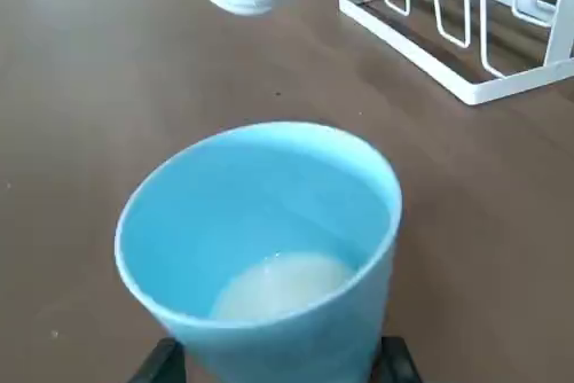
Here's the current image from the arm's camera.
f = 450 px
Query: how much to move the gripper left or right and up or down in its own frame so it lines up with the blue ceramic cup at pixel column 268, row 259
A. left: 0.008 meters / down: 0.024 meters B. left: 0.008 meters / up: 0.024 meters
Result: B. left: 0.008 meters / up: 0.024 meters
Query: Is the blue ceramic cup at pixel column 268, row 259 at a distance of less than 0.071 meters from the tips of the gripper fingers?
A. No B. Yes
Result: B. Yes
